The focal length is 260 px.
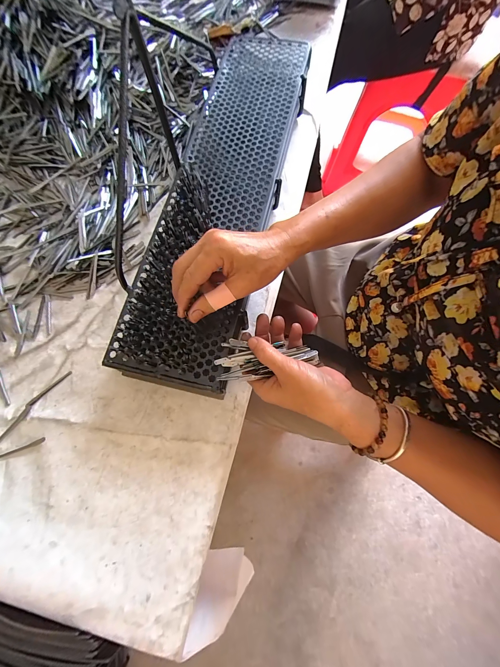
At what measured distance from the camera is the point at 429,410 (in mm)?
310

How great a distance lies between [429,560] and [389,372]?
86.7cm

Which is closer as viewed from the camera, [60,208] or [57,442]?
[57,442]

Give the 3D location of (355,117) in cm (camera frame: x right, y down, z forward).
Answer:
(37.1, -76.2, 93.2)

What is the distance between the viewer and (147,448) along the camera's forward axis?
334 mm

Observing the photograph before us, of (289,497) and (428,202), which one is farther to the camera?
(289,497)

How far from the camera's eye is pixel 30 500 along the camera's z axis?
328 millimetres

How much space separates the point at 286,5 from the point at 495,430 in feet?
2.943

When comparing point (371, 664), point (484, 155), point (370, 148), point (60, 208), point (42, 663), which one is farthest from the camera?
point (370, 148)

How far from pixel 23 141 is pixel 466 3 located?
98.3cm

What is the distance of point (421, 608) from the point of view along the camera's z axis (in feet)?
2.499

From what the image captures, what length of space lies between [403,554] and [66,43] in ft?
4.790

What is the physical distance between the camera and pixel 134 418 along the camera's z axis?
0.345m

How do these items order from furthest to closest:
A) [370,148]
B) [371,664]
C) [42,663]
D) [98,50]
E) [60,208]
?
[370,148], [371,664], [98,50], [60,208], [42,663]

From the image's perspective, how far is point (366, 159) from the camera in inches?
49.18

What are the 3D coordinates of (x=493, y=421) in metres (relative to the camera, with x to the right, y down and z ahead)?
(0.195, 0.070, 0.212)

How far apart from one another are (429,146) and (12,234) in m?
0.606

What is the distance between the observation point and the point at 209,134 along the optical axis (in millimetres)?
406

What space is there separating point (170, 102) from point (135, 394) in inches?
20.69

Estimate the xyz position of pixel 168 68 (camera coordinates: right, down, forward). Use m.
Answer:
(-0.152, -0.496, 0.495)

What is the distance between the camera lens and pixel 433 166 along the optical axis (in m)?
0.271

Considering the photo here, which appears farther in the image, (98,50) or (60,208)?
(98,50)

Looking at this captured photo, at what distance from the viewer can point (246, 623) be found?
756 millimetres
